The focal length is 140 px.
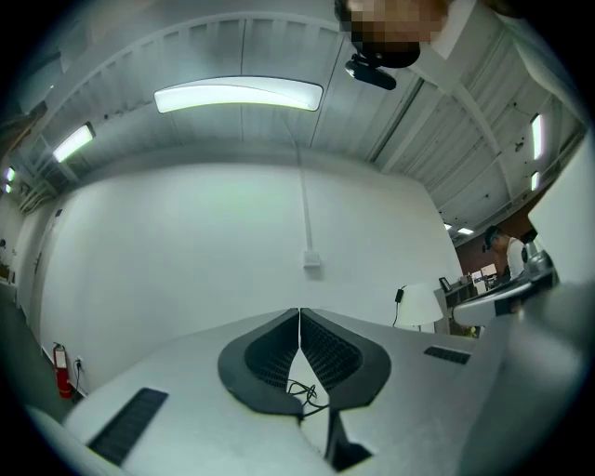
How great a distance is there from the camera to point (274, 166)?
1.086 meters

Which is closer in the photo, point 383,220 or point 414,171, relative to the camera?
point 383,220

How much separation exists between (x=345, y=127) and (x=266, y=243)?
1.326 metres

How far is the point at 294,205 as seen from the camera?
950 millimetres

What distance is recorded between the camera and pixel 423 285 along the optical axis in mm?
462

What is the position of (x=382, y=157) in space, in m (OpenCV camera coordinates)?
(0.944, -0.921, 1.325)

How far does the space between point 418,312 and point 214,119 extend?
1955 millimetres

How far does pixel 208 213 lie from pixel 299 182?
2.284 feet

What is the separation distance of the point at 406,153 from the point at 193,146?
2.359 m

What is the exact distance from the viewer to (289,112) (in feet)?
3.254

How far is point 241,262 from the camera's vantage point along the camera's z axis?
2.368ft

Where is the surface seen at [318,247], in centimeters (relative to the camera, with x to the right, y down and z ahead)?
(11.7, 5.7, 85.3)

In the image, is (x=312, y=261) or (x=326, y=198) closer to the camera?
(x=312, y=261)

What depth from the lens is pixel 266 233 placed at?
82.3cm

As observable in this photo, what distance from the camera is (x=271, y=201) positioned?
3.050ft

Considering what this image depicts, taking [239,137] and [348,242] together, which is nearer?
[348,242]

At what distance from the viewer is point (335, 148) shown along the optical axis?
1338 millimetres
